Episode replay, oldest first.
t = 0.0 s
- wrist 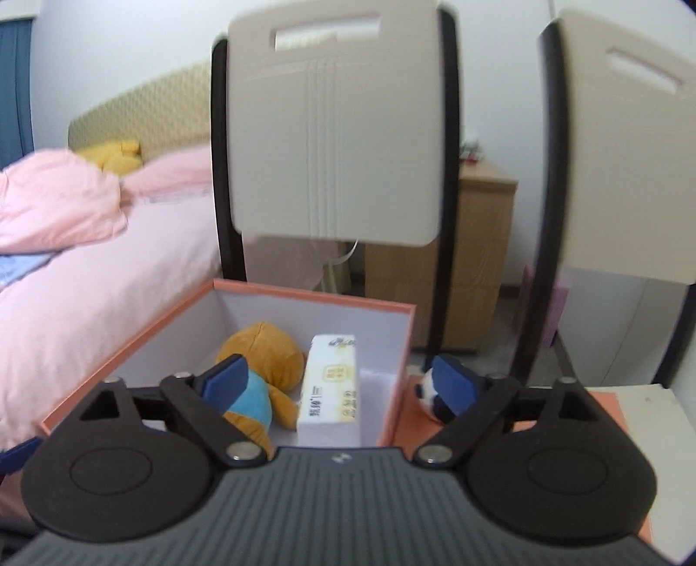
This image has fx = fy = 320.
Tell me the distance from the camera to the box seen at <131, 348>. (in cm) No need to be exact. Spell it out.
Thirty-one centimetres
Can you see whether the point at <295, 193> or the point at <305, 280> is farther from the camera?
The point at <305, 280>
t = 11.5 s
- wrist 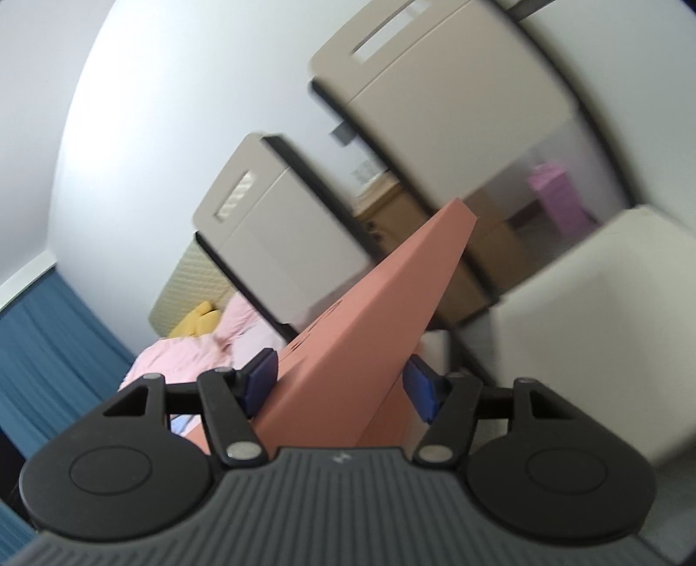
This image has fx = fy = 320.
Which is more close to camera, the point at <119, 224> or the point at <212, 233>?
The point at <212, 233>
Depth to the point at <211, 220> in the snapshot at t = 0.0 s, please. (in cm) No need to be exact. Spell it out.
Fifty-three centimetres
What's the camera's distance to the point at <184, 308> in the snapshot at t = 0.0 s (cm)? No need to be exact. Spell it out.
Forty centimetres
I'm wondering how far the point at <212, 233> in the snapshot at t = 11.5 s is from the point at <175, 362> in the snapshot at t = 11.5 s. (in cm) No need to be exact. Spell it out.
Seventy-four centimetres
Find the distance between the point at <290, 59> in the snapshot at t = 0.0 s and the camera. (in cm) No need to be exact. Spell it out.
Thirty-four centimetres
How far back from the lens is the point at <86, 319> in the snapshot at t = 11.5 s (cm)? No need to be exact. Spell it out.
Two hundred forty-nine centimetres
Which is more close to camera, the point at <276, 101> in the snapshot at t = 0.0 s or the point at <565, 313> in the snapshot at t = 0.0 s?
The point at <276, 101> in the snapshot at t = 0.0 s
